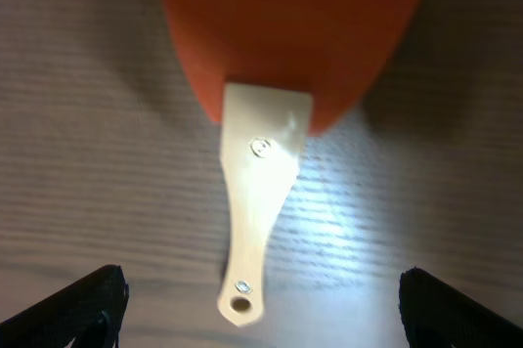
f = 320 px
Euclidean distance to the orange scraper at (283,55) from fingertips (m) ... 0.081
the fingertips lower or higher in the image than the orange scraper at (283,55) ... lower
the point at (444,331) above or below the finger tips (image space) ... below
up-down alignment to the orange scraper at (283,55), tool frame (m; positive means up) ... 0.059
